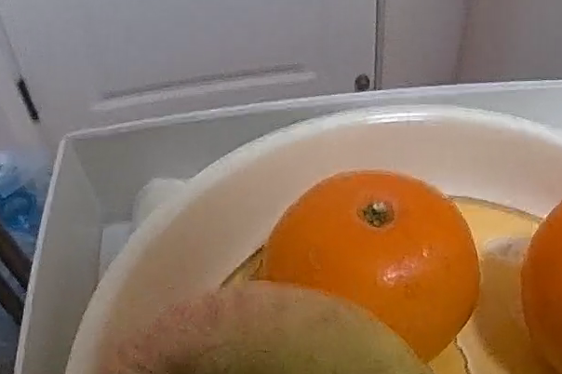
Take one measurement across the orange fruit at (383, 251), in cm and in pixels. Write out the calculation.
Real size ≈ 5.4 cm
Opposite edges: (291, 205), (477, 298)
Size in the image = √((477 - 291)² + (298 - 205)²) = 208 px
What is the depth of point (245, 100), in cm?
121.5
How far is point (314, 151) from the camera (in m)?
0.181
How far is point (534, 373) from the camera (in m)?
0.152
